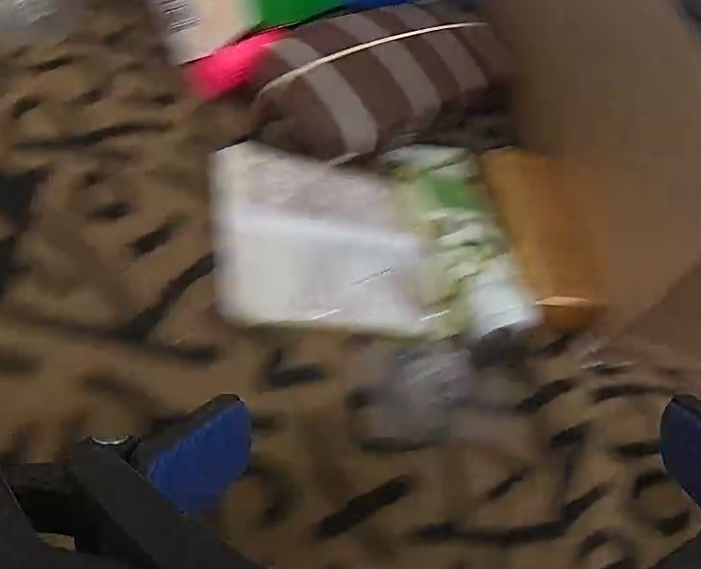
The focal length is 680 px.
Query: Compute the depth of the spot at 417,444 in camera coordinates. Measure in mm. A rough figure will do.
Result: approximately 205 millimeters
Query: Compute the depth of the spot at 123,224 in camera coordinates. Measure in mm. A rough figure will do.
Result: approximately 209 millimeters
Query: Compute the depth of the spot at 666,544 in camera coordinates. Measure in mm. A rough figure will do.
Result: approximately 215 millimeters
